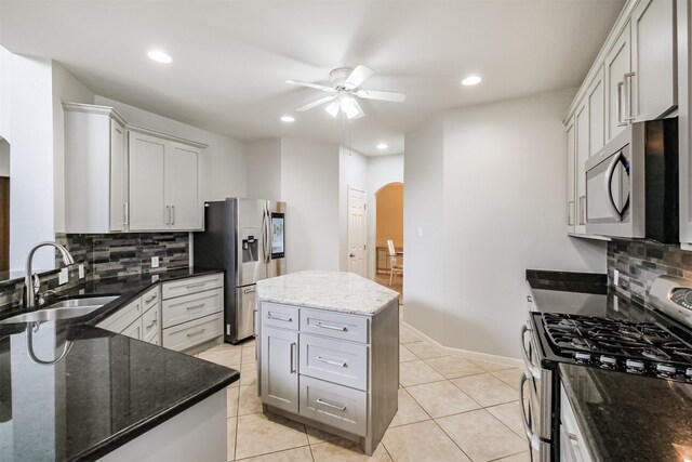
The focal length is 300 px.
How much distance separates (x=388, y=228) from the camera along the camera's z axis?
9234 millimetres

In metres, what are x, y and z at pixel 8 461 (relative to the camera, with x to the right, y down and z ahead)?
(-0.70, 0.47, 0.62)

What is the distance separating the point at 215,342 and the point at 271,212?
5.66 ft

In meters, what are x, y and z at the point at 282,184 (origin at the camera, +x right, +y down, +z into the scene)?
(-0.93, -0.68, 4.45)

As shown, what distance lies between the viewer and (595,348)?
1253mm

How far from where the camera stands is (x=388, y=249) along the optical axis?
8.31 meters

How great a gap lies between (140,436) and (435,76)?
2.92 meters

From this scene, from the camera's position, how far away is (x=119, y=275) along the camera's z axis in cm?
313

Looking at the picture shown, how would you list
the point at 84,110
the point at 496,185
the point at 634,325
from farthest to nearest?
the point at 496,185 → the point at 84,110 → the point at 634,325

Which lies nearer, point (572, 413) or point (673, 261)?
point (572, 413)

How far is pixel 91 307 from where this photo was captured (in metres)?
2.16

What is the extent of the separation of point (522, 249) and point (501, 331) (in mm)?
867

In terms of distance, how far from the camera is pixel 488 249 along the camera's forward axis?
10.3ft

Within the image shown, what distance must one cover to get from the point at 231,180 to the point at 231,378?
3994 mm

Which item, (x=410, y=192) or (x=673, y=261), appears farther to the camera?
(x=410, y=192)

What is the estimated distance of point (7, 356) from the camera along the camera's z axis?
117 centimetres

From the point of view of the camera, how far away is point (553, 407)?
1.23 m

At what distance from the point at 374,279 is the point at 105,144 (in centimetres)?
529

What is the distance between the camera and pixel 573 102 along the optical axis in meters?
2.49

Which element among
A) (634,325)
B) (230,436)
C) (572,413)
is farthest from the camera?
(230,436)

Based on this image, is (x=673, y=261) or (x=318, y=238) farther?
(x=318, y=238)

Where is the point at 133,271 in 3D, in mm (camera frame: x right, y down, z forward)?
(-2289, 431, 3260)

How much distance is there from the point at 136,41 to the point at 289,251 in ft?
9.68
